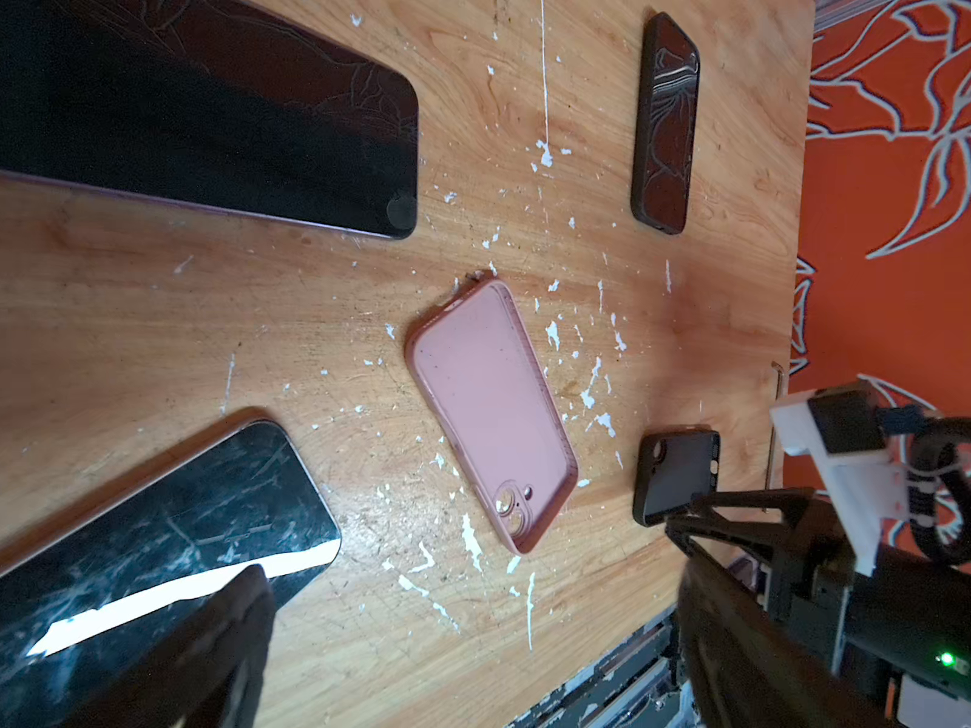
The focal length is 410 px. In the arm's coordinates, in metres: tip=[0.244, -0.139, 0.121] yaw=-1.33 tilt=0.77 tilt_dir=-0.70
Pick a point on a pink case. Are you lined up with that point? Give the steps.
Pink case: pixel (472, 360)
Going straight down, the gripper lands at: (309, 466)
Error right in the picture ~ 0.088 m
Error up in the picture ~ 0.040 m
Picture right, in the arm's axes = (cos(yaw), sin(yaw)) = (cos(-1.33), sin(-1.33)) = (0.238, -0.971)
Picture up, in the arm's axes = (-sin(yaw), cos(yaw)) = (0.971, 0.238)
Move = error right * picture right + error up * picture up = 0.088 * (0.238, -0.971) + 0.040 * (0.971, 0.238) = (0.060, -0.076) m
Goal = tip + move = (0.244, -0.139) + (0.060, -0.076) = (0.304, -0.215) m
Length of the move = sqrt(0.060**2 + (-0.076)**2) = 0.097 m
Lined up (within 0.02 m)? 0.097 >= 0.02, so no
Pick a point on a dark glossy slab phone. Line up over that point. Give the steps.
Dark glossy slab phone: pixel (6, 660)
Going straight down, the gripper lands at: (309, 466)
Error right in the picture ~ -0.090 m
Error up in the picture ~ -0.036 m
Picture right, in the arm's axes = (cos(yaw), sin(yaw)) = (cos(-1.33), sin(-1.33)) = (0.238, -0.971)
Picture up, in the arm's axes = (-sin(yaw), cos(yaw)) = (0.971, 0.238)
Move = error right * picture right + error up * picture up = -0.090 * (0.238, -0.971) + (-0.036) * (0.971, 0.238) = (-0.056, 0.079) m
Goal = tip + move = (0.244, -0.139) + (-0.056, 0.079) = (0.188, -0.060) m
Length of the move = sqrt((-0.056)**2 + 0.079**2) = 0.097 m
Already lined up (within 0.02 m)? 0.097 >= 0.02, so no
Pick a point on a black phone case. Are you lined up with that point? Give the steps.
Black phone case: pixel (678, 474)
Going straight down, the gripper lands at: (309, 466)
Error right in the picture ~ 0.338 m
Error up in the picture ~ -0.072 m
Picture right, in the arm's axes = (cos(yaw), sin(yaw)) = (cos(-1.33), sin(-1.33)) = (0.238, -0.971)
Picture up, in the arm's axes = (-sin(yaw), cos(yaw)) = (0.971, 0.238)
Move = error right * picture right + error up * picture up = 0.338 * (0.238, -0.971) + (-0.072) * (0.971, 0.238) = (0.011, -0.345) m
Goal = tip + move = (0.244, -0.139) + (0.011, -0.345) = (0.255, -0.484) m
Length of the move = sqrt(0.011**2 + (-0.345)**2) = 0.345 m
Lined up (within 0.02 m)? 0.345 >= 0.02, so no
